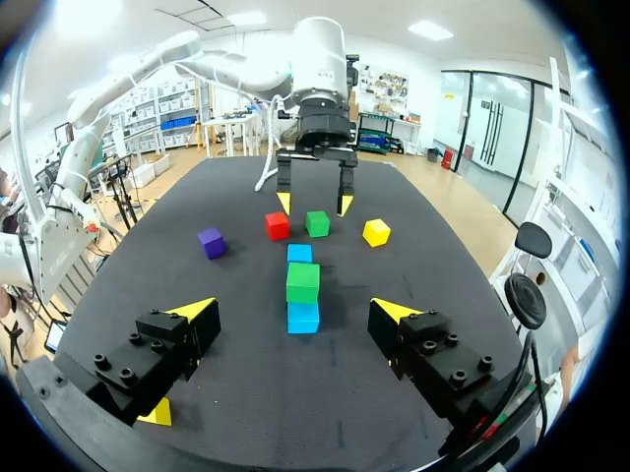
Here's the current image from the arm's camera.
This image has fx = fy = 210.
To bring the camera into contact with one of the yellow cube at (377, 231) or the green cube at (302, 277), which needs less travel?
The green cube
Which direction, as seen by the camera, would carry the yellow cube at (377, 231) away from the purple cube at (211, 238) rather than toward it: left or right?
Right
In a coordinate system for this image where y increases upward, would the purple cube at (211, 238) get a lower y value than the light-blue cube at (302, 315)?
No
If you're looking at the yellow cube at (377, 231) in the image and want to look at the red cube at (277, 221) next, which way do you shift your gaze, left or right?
Left
